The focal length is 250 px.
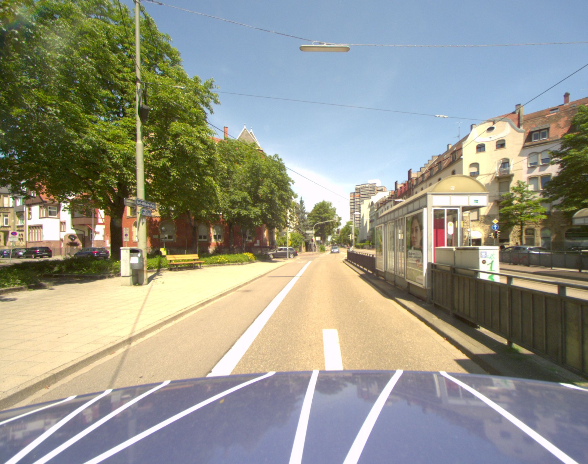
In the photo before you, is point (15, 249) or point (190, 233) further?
point (15, 249)

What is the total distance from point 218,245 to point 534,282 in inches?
1379

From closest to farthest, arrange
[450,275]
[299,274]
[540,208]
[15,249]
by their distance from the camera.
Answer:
[450,275]
[299,274]
[540,208]
[15,249]

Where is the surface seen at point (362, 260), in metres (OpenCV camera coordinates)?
(4.15, 1.70, 14.29)

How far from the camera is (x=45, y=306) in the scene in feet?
21.7

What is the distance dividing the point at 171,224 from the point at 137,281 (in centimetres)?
2733

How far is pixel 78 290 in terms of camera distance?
28.8 ft

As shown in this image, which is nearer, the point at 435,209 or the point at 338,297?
the point at 435,209

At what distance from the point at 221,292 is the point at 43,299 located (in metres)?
4.52

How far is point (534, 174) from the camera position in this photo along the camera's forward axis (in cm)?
3149

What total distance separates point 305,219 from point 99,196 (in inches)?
1786

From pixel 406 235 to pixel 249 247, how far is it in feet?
112

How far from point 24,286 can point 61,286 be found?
1.69 metres

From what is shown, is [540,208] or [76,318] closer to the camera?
[76,318]

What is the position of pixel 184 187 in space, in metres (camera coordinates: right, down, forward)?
(-6.39, -2.56, 15.61)

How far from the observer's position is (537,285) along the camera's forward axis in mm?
8665

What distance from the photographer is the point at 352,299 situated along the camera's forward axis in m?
7.26

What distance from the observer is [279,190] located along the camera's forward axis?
898 inches

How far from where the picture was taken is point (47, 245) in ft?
147

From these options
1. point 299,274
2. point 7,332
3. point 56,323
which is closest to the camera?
point 7,332

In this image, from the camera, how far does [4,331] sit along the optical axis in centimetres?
491

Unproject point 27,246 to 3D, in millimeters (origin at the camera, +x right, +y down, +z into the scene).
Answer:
(-46069, 2805, 47743)

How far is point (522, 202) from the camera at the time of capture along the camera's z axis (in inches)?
1163
